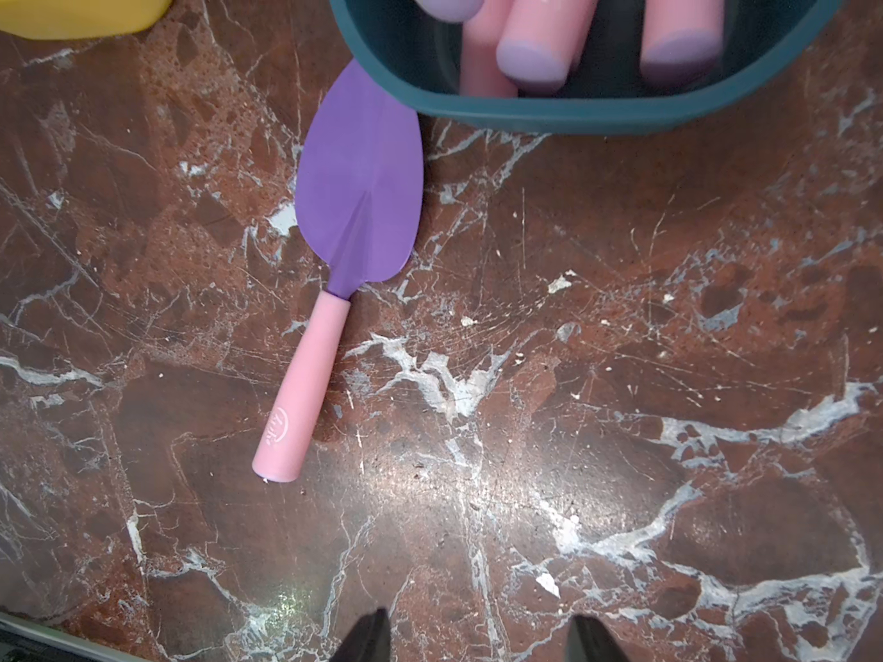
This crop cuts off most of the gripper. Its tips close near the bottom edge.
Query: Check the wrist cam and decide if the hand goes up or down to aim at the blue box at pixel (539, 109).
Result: Up.
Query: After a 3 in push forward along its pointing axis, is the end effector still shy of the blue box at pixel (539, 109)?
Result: Yes.
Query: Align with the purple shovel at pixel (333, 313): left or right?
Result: Left.
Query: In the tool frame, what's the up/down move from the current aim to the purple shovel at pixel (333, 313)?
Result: Up: 0.6 in.
